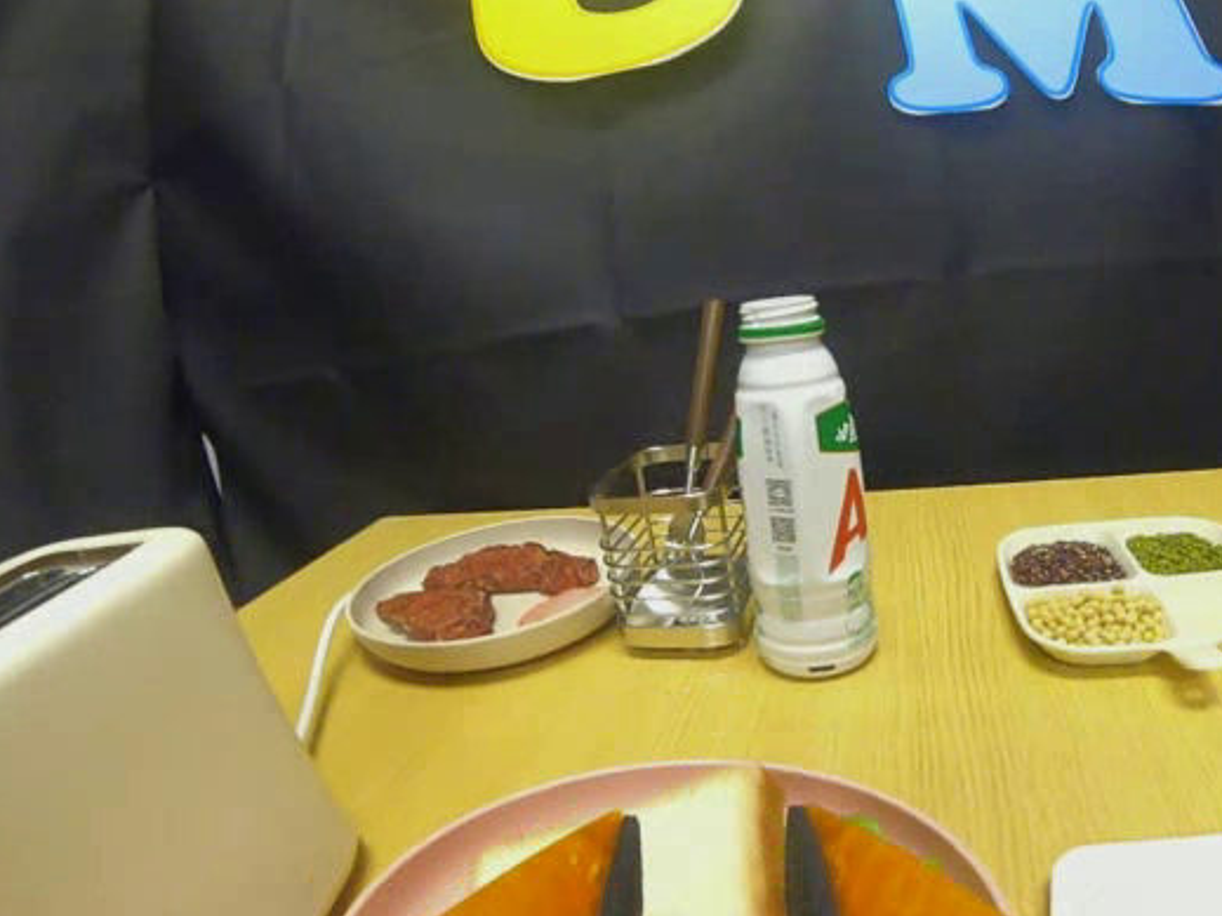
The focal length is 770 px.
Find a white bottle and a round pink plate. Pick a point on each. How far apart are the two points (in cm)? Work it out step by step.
White bottle: pixel (804, 488), depth ≈ 36.2 cm
Round pink plate: pixel (432, 888), depth ≈ 22.9 cm
Gap across the image ≈ 21.8 cm
Depth gap = 36.2 - 22.9 = 13.3 cm
Distance = √(gap across the image² + depth gap²) = √(21.8² + 13.3²) = 25.5 cm
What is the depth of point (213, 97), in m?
0.674
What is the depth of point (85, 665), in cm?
15.3
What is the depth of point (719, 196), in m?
0.667
